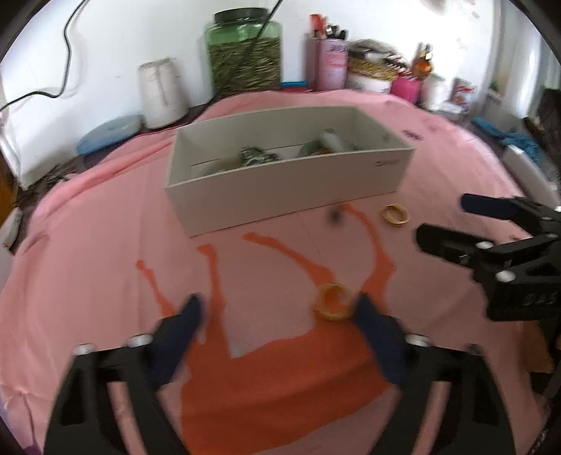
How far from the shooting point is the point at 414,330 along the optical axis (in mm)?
105

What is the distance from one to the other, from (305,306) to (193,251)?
0.083 m

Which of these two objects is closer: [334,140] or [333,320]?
[333,320]

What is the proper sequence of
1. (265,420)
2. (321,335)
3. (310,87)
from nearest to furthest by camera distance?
(265,420) < (321,335) < (310,87)

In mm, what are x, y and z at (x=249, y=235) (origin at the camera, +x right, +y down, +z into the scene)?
(-21, 6, 151)

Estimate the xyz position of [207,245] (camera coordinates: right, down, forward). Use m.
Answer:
(-0.050, 0.012, 0.146)

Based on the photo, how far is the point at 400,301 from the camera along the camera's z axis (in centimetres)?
11.7

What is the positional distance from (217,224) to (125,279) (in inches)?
3.20

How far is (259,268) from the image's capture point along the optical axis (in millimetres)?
135

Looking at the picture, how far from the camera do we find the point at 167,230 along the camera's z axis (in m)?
0.154

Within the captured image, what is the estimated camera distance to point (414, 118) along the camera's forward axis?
304mm

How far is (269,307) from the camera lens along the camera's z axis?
11.9 centimetres

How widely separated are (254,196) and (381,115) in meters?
0.293

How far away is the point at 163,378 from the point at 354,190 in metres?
0.169

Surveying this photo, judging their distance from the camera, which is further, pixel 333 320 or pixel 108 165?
pixel 108 165

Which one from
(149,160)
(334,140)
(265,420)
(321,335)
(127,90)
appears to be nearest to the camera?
(265,420)

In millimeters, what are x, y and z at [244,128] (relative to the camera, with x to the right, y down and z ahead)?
(-34, -95, 193)

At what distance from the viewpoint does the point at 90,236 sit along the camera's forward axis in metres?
0.151

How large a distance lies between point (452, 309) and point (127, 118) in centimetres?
50.4

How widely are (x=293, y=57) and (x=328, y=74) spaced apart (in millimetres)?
80

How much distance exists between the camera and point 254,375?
0.094 metres

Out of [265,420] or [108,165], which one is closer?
[265,420]

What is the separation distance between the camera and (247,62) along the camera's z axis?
0.837ft
